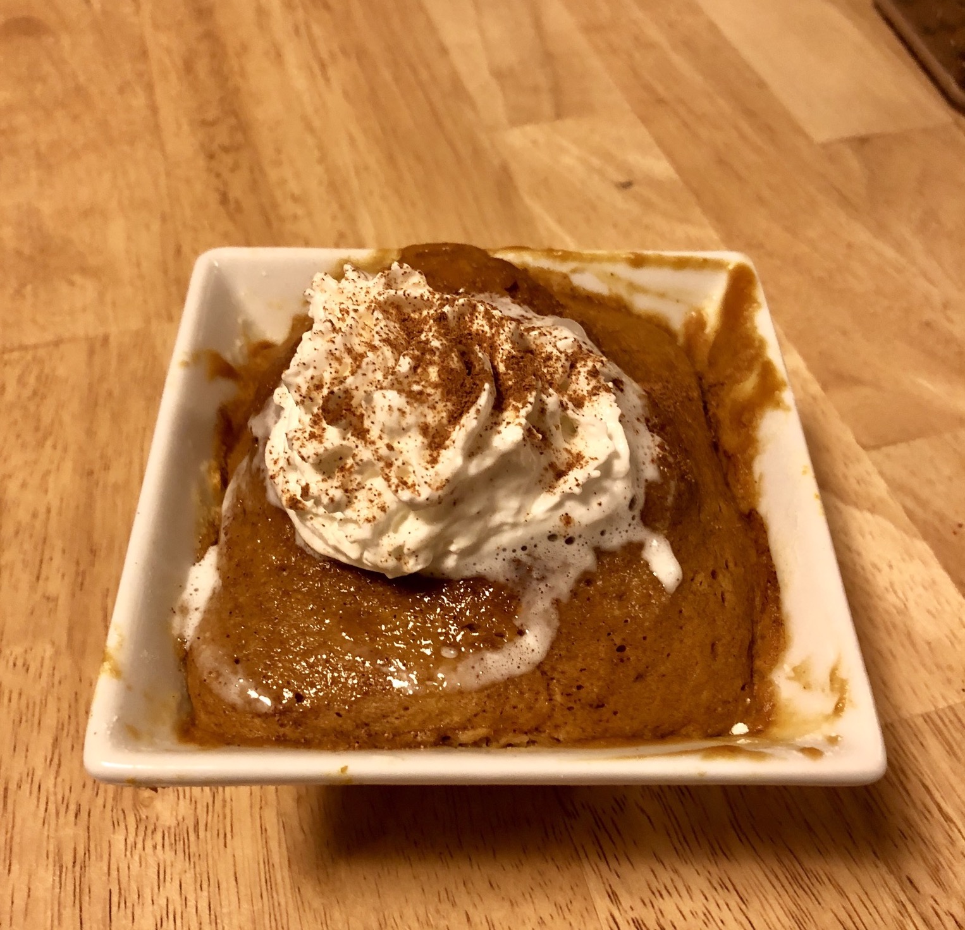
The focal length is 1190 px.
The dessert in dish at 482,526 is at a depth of 18.2 cm.
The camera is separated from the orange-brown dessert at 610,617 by 18.6 cm.
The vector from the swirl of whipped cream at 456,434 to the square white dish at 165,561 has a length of 5.2 cm.
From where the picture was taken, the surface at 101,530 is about 23.5 cm away.
